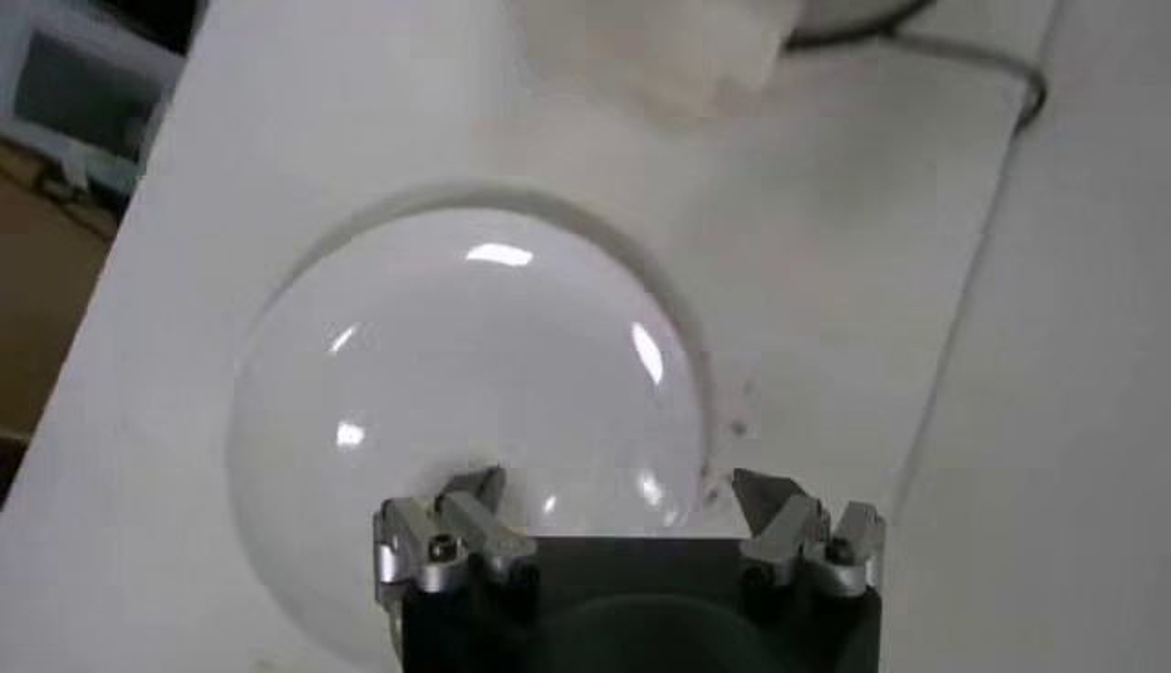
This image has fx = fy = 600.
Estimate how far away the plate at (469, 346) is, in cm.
39.2
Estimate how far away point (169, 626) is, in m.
0.391
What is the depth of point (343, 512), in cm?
40.2
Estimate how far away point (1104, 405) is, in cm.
36.7
